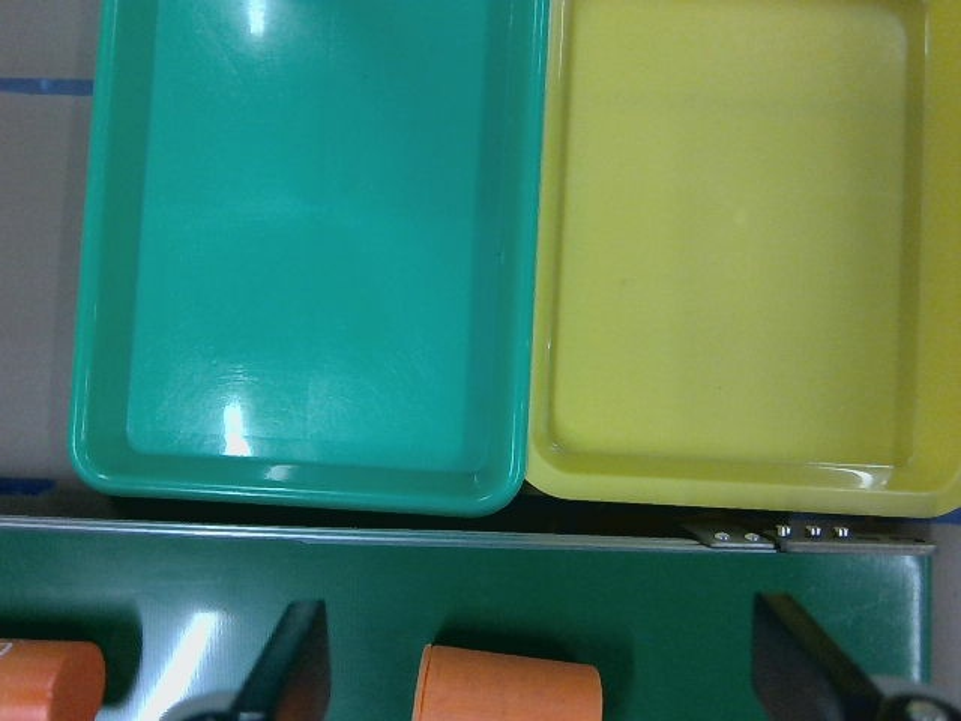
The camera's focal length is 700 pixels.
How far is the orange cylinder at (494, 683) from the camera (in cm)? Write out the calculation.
Physical size ~ 8.1 cm
Edge pixels: (418, 683), (599, 683)
Size in the image = 599 - 418 = 181 px
Distance from the camera = focal length * physical size / size in the image = 700 * 8.1 / 181 = 31.3 cm
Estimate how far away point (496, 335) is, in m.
0.394
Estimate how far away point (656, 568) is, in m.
0.338
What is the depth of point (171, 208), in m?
0.406
